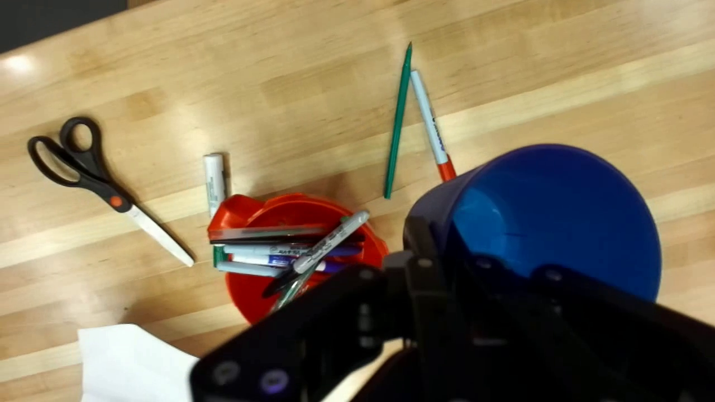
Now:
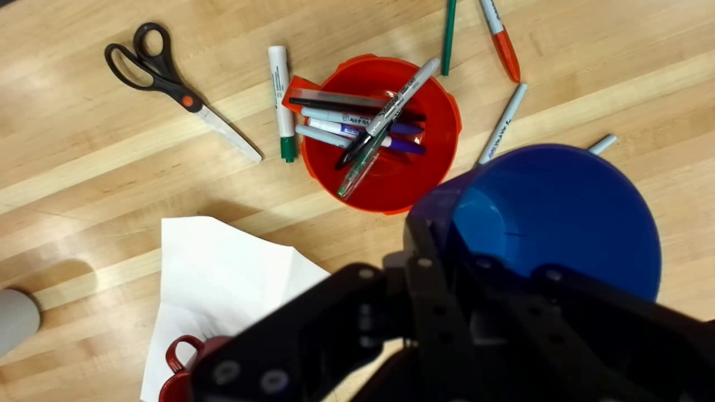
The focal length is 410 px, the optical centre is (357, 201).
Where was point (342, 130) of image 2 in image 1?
[270, 262]
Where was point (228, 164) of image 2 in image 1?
[159, 263]
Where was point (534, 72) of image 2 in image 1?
hidden
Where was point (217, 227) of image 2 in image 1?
[140, 336]
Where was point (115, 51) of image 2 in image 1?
[39, 144]
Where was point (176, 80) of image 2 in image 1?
[105, 178]
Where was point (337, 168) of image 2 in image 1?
[264, 297]
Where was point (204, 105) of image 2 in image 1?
[134, 204]
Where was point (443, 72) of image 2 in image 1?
[385, 195]
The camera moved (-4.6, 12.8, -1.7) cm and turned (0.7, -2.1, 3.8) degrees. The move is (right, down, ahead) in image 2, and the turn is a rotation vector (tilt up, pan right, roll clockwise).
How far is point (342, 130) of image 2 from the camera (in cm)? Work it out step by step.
Match in image 1: (270, 262)
Lens distortion: small
Corrected for the turn = (270, 262) rotated by (-0.7, 2.1, -3.8) degrees = (290, 272)
Disparity in y = 272 - 130 = 142 px
Pixels from centre = 272 - 201 = 71 px
Depth = (focal length * move down - pixels from centre * move ahead) / disparity = (410 * 12.8 - 71 * (-1.7)) / 142 = (5248 - (-120.7)) / 142 = 5368.7 / 142 = 37.8 cm
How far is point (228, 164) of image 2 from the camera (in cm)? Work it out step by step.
Match in image 1: (159, 263)
Lens distortion: small
Corrected for the turn = (159, 263) rotated by (-0.7, 2.1, -3.8) degrees = (181, 279)
Disparity in y = 279 - 164 = 115 px
Pixels from centre = 279 - 201 = 78 px
Depth = (focal length * move down - pixels from centre * move ahead) / disparity = (410 * 12.8 - 78 * (-1.7)) / 115 = (5248 - (-132.6)) / 115 = 5380.6 / 115 = 46.8 cm
